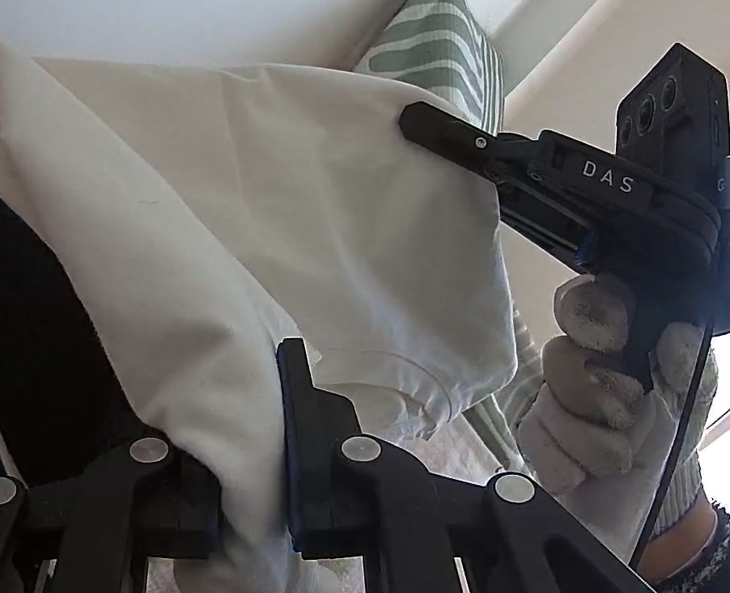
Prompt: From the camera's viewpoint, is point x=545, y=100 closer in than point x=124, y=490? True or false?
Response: false

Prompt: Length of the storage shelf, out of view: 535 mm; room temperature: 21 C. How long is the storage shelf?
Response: The storage shelf is 535 mm long.

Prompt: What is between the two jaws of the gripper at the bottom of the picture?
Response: A fold of white fabric is between the two jaws.

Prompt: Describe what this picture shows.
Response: Two black grippers, one of them held in a gloved hand, are holding a piece of white fabric, with a green and white striped item behind it.

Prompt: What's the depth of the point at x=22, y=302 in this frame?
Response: approximately 166 mm

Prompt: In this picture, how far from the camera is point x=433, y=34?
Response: approximately 604 mm

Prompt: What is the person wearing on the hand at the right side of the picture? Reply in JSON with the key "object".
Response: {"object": "white glove"}

